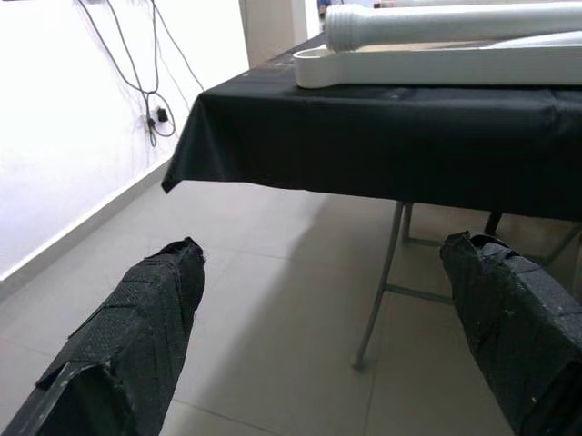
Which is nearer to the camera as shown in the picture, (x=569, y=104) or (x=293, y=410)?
(x=569, y=104)

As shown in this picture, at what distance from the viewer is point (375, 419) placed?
0.808 metres

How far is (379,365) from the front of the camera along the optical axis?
0.909 meters

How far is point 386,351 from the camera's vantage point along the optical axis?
0.938 meters

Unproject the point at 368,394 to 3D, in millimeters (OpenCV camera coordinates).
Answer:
(184, 419, 852)

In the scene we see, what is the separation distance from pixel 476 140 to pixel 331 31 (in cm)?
17.3

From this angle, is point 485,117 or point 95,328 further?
point 485,117

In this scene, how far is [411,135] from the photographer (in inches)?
12.99

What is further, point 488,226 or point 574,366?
point 488,226

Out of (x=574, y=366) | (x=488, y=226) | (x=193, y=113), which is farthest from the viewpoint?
(x=488, y=226)

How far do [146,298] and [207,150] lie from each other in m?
0.392

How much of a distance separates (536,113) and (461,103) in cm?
5.6

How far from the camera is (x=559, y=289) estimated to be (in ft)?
0.234

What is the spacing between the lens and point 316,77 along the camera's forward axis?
39.1 cm

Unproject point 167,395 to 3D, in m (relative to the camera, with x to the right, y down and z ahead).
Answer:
(-0.026, 0.038, 0.078)

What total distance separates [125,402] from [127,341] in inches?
0.43

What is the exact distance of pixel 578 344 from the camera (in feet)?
0.197

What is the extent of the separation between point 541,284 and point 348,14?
0.345 meters

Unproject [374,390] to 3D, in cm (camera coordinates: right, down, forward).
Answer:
(19.8, 41.2, 85.9)

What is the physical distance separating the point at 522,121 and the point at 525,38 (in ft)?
0.326

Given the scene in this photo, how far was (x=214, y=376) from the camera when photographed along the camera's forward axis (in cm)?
93.2

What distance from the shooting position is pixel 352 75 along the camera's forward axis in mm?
379

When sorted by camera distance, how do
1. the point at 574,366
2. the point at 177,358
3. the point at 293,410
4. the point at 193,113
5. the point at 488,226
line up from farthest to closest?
the point at 488,226, the point at 293,410, the point at 193,113, the point at 177,358, the point at 574,366
